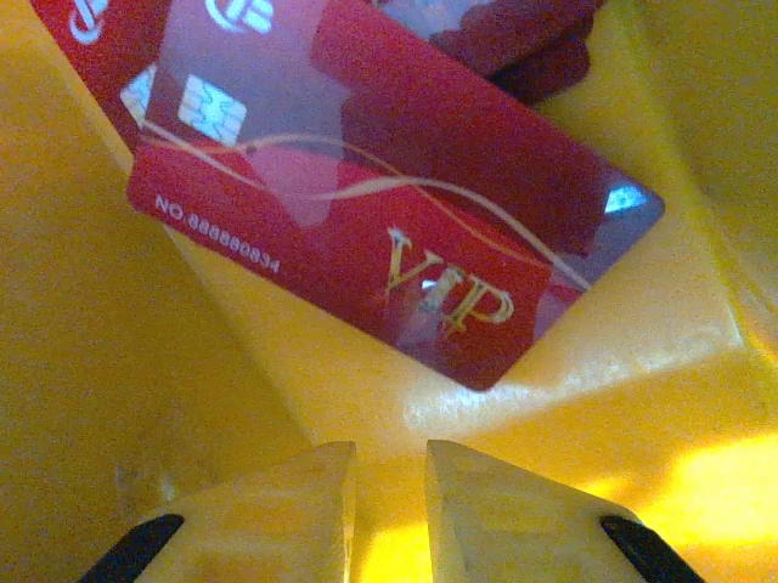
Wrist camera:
To get to the yellow bin located at 152,388, does the dark red card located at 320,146 need to travel up or down in the frame?
Answer: down
Which side of the jaws is the dark red card on in the picture, left or right?
Answer: left
Tell me: right or left, which way does the yellow bin located at 152,388 have to move to be centred across the width of the photo?
Answer: right
